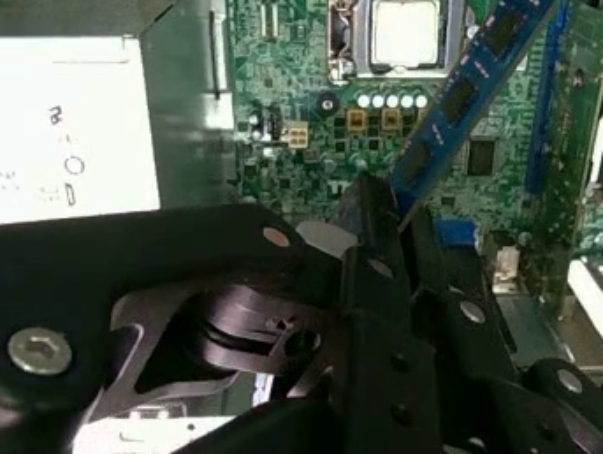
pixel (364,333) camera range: 9.5 centimetres.
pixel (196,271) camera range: 9.8 centimetres.
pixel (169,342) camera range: 10.8 centimetres.
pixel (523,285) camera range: 37.6 centimetres.
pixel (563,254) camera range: 32.9 centimetres.
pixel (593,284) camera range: 37.3 centimetres.
